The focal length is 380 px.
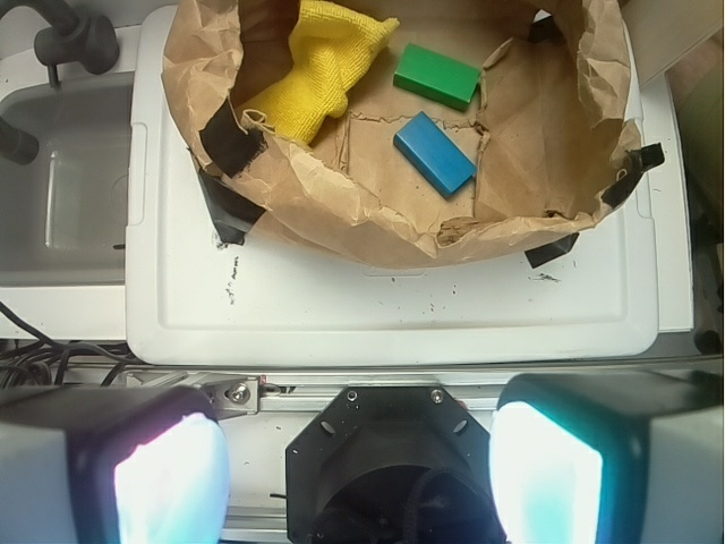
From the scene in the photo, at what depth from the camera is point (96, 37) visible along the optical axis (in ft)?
0.913

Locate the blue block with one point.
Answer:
(436, 153)

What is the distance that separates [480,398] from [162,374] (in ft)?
0.787

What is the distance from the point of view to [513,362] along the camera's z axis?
27.3 centimetres

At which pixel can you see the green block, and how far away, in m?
[438,76], 0.273 m

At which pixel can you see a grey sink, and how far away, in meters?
[57,204], 0.342 meters

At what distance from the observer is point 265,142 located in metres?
0.161

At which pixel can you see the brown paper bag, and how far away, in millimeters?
(374, 217), 154 millimeters

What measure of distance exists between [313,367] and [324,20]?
9.23 inches

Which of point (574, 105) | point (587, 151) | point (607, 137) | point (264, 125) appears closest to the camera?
point (264, 125)

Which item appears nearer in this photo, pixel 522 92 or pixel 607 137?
pixel 607 137

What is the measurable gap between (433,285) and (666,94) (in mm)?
266

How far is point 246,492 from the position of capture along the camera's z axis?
0.294 metres

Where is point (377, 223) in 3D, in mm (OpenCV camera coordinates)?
(14, -22, 154)

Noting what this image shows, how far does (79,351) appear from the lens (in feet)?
0.969

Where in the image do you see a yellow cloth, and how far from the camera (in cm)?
[323, 68], 25.3 cm

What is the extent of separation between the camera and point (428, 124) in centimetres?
27.5

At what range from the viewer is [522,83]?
276 millimetres

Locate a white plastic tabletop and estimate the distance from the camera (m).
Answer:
[397, 307], 0.278 m

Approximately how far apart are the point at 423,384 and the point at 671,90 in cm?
33.3

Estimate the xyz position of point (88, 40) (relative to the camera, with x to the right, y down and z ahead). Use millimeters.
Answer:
(-205, -191, 274)

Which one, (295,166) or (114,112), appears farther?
(114,112)

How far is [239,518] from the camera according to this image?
28.6cm
